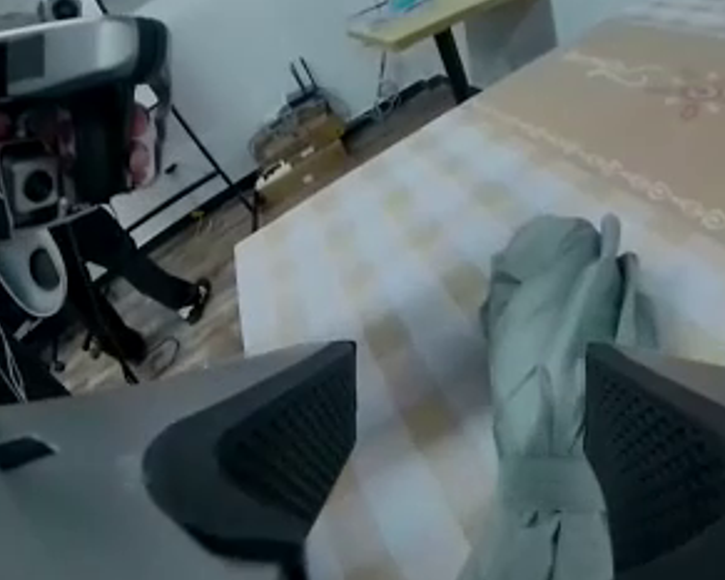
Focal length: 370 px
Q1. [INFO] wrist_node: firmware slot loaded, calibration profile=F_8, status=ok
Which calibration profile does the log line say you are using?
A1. F_8

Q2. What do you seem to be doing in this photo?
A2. I seem to be reaching with my open gripper to grasp a folded umbrella on the table.

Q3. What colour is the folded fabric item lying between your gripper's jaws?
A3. It is a greyish green.

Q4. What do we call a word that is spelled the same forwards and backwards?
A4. It is called a palindrome.

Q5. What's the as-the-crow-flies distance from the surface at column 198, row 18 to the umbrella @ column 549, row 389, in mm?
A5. 2389 millimetres

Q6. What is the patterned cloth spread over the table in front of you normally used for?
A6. It is normally used to cover and protect a table.

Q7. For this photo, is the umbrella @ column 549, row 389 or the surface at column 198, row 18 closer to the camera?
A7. the umbrella @ column 549, row 389

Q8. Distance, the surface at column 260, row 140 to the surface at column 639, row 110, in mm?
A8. Just about 2218 millimetres.

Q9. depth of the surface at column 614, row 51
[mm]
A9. 358 millimetres.

